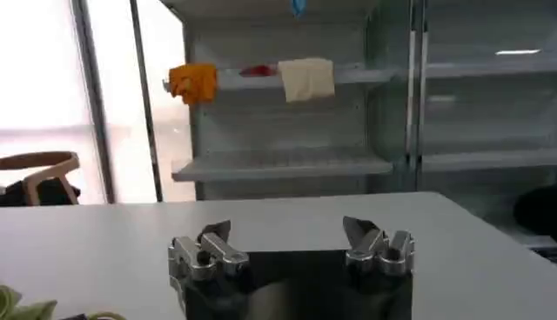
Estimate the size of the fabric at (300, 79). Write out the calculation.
Actual size ≈ 19.1 cm
Edges: (283, 82), (333, 76)
Size in pixels = √((333 − 283)² + (82 − 76)²) = 50 px
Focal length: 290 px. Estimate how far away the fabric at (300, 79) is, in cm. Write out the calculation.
Distance = focal length × actual size / size in pixels = 290 × 19.1 / 50 = 110.8 cm
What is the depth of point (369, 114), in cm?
145.2
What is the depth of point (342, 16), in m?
1.385
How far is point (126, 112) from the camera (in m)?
1.764
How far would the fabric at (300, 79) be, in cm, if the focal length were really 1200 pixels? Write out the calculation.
Distance = focal length × actual size / size in pixels = 1200 × 19.1 / 50 = 458.4 cm
